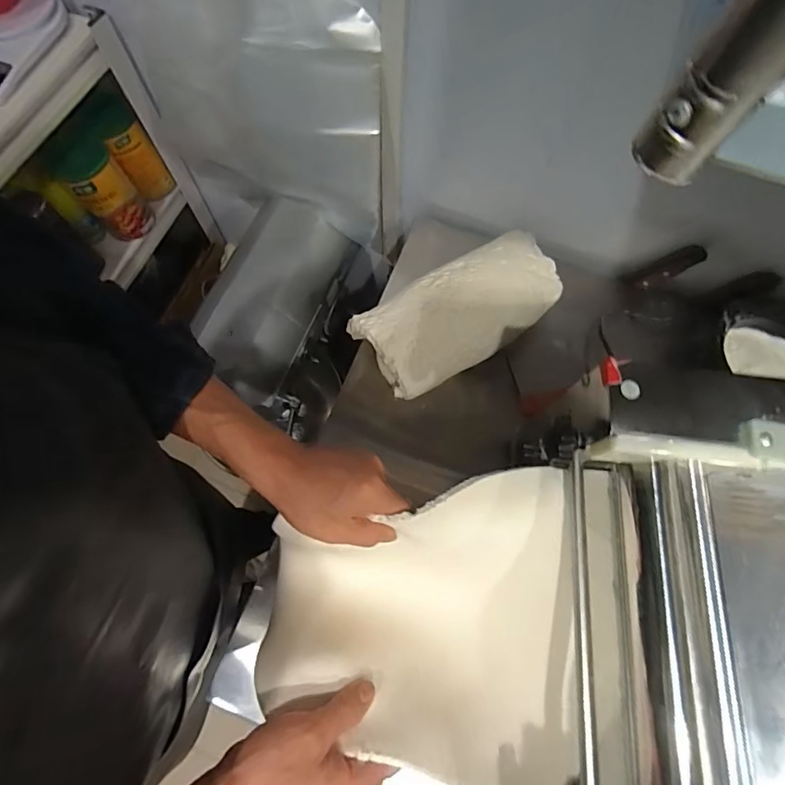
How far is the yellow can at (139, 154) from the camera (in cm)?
94.6
